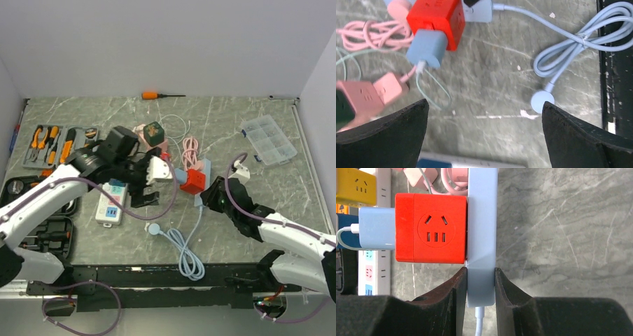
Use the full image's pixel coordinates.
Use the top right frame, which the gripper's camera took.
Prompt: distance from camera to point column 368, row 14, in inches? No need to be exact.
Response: Approximately 15 inches.

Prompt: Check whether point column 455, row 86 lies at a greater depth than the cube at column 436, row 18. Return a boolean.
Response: True

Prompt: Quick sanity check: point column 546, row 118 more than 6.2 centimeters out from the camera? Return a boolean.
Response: True

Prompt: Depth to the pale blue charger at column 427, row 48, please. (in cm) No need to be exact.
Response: It's 24 centimeters away.

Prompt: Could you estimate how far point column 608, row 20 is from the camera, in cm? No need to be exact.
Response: It's 29 centimeters away.

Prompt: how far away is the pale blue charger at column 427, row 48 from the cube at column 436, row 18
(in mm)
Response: My estimate is 41 millimeters.

